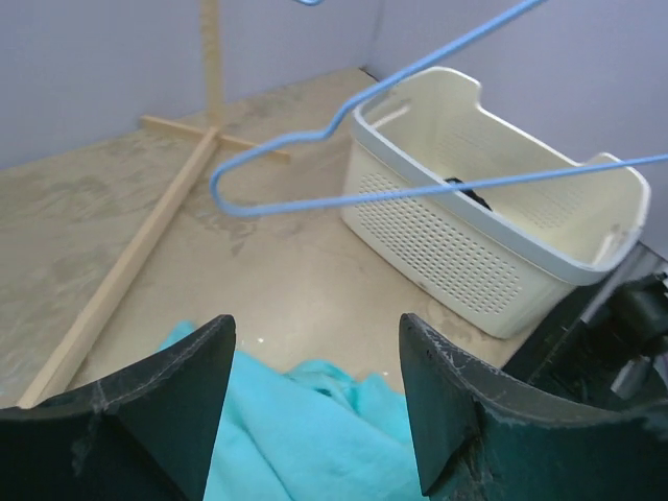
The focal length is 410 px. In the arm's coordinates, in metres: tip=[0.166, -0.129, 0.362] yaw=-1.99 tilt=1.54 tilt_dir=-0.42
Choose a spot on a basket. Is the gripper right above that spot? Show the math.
Basket: pixel (499, 265)
Where the gripper would land: below the image
Error right in the image ≈ 0.236 m
Error up in the image ≈ 0.224 m
Image right, in the arm's axes = (cos(yaw), sin(yaw)) = (cos(-1.99), sin(-1.99)) = (-0.407, -0.913)
Image up, in the arm's axes = (-sin(yaw), cos(yaw)) = (0.913, -0.407)
Move = error right × image right + error up × image up = 0.236 × (-0.407, -0.913) + 0.224 × (0.913, -0.407) = (0.108, -0.307) m
Target = tip + move = (0.166, -0.129) + (0.108, -0.307) = (0.274, -0.436) m
Distance to move = √(0.108² + (-0.307)²) = 0.325 m
Lined up (within 0.02 m)? 0.325 ≥ 0.02, so no
